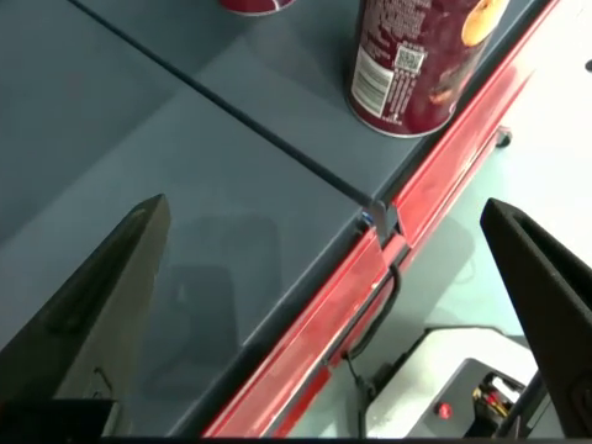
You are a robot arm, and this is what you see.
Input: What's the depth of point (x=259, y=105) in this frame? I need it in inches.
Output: 9.8in
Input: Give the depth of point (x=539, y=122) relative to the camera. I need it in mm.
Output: 1317mm
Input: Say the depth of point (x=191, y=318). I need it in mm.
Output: 195mm
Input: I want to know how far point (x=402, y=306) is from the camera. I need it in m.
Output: 1.058m
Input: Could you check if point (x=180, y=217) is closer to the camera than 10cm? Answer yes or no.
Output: no
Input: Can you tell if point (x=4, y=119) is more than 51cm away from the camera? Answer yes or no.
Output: no
